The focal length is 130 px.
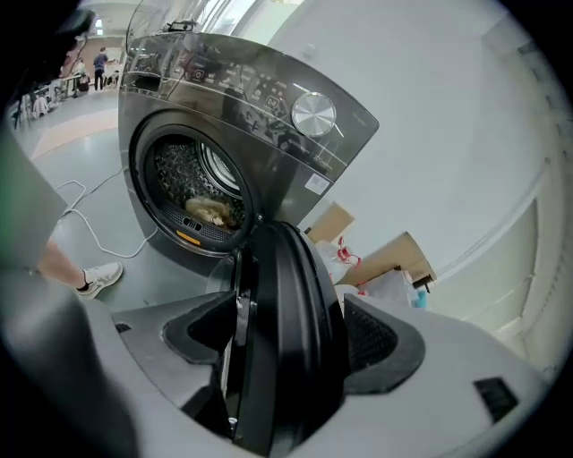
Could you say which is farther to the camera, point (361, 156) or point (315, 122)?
point (361, 156)

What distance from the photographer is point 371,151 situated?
2.366 ft

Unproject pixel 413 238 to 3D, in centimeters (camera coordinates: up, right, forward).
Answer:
(-8.5, 95.9, 82.3)

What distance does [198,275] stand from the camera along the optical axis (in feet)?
1.865

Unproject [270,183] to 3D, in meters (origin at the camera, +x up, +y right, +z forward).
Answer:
(0.088, -0.037, 0.263)

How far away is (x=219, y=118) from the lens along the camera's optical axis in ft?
0.564

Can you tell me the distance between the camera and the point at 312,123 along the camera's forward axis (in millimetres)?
171

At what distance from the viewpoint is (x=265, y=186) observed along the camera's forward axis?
10.56 inches

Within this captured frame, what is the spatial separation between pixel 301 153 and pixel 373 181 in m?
0.823

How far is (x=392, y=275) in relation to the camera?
911mm

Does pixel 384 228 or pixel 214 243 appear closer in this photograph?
pixel 214 243

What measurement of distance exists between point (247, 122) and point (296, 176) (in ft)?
0.420

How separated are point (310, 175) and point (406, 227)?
102.5 centimetres

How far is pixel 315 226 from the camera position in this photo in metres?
1.078

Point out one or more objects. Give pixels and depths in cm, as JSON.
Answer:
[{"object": "drum", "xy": [192, 198], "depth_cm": 52.5}]

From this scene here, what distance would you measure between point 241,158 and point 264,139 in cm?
5.7

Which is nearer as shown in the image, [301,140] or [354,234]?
[301,140]

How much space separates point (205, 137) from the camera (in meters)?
0.194
